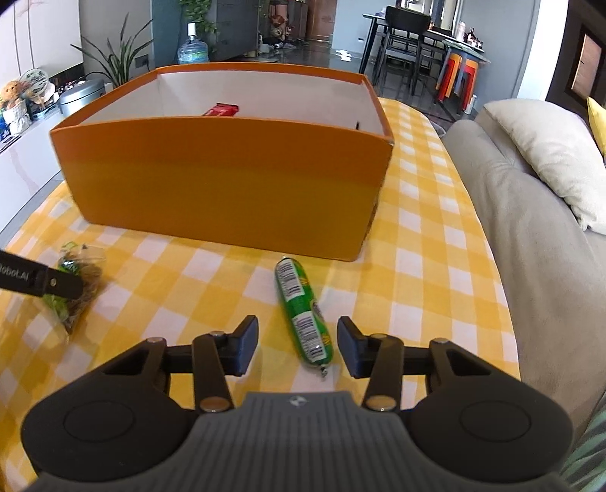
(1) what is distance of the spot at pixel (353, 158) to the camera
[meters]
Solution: 0.172 meters.
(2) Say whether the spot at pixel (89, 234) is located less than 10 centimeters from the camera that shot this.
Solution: No.
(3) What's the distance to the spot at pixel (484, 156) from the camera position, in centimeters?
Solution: 55.6 centimeters.
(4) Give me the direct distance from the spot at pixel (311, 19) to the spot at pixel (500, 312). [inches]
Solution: 243.8 inches.
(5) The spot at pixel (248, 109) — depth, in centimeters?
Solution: 35.2 centimeters.
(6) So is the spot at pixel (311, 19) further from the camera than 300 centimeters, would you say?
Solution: Yes.
